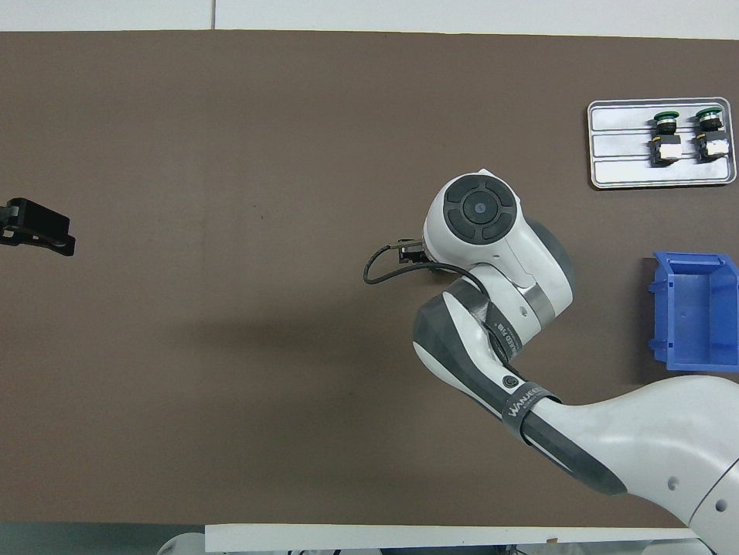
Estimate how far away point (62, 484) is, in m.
0.814
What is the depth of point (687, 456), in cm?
37.1
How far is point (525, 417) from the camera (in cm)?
44.5
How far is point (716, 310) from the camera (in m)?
0.828
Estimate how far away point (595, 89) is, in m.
0.882
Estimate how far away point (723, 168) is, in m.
0.858
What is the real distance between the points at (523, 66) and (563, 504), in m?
0.705
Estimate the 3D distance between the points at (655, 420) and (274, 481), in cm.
63.4
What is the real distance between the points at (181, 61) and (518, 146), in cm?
57.7
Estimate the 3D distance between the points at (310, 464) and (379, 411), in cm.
13.4
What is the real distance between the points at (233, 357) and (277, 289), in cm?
12.5
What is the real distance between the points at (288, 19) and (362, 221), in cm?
36.6
